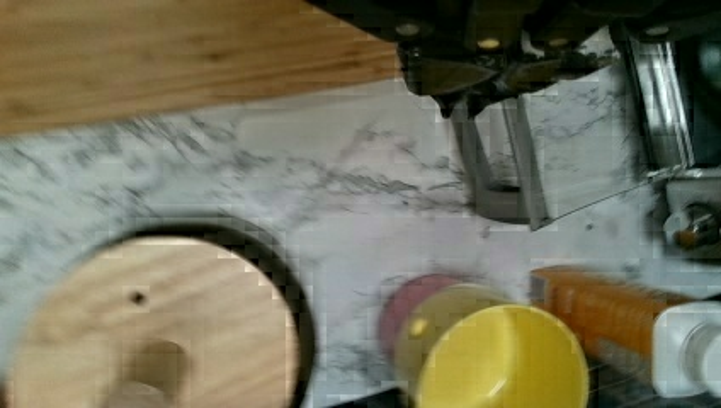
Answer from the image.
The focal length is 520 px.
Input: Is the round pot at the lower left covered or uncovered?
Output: Covered
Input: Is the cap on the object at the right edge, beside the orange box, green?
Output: No, it's white
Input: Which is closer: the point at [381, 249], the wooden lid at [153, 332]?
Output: the wooden lid at [153, 332]
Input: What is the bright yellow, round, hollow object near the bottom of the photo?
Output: A cup or bowl
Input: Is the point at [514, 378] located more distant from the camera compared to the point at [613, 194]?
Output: no
